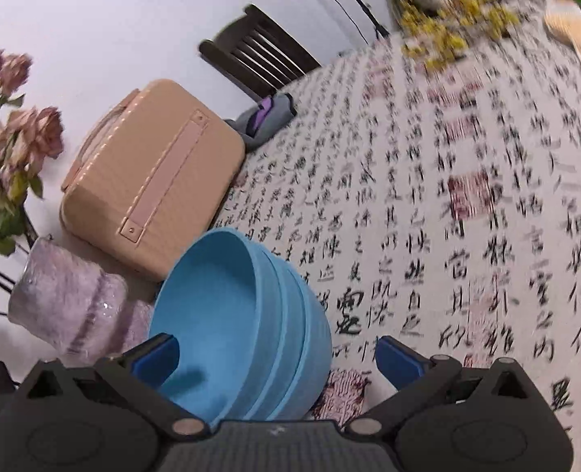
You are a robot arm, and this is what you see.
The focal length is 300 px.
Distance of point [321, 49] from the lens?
1325 millimetres

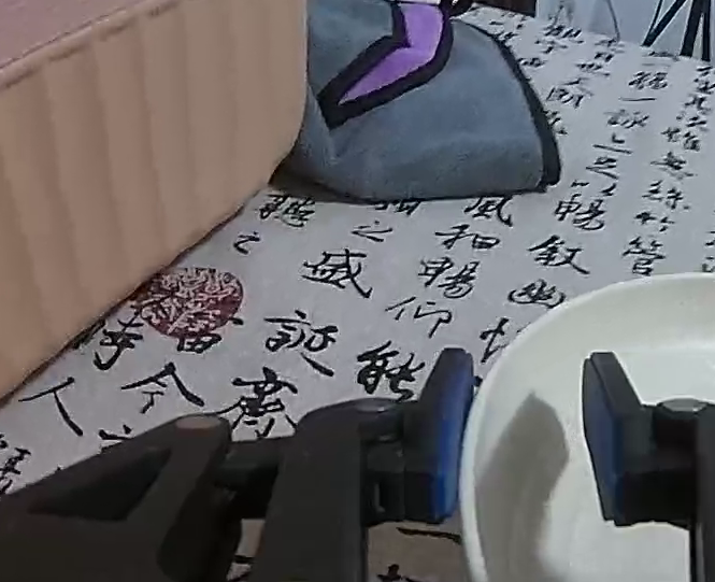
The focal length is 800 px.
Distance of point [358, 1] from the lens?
435 millimetres

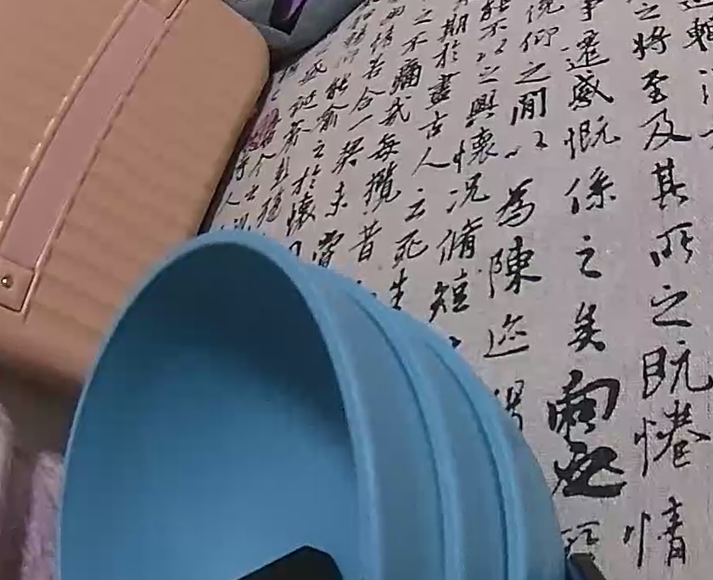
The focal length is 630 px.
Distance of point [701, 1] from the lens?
243 millimetres

